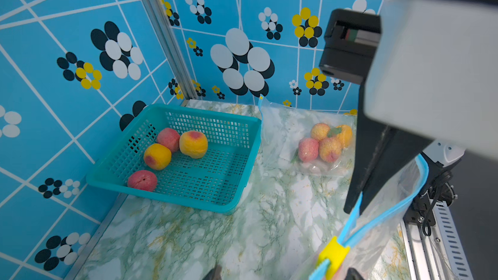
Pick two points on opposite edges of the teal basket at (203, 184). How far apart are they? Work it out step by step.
True span: about 35.2 cm
Opposite edges: (117, 141), (252, 168)
Span in pixels = sqrt((252 - 117)^2 + (168 - 141)^2) = 138 px
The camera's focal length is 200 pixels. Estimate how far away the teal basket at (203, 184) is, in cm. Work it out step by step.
Distance = focal length * true span / span in pixels = 200 * 35.2 / 138 = 51.0 cm
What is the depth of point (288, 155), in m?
0.612
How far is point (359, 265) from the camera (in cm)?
13.8
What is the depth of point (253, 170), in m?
0.580
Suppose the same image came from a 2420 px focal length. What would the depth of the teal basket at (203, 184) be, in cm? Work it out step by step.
Distance = focal length * true span / span in pixels = 2420 * 35.2 / 138 = 617.3 cm
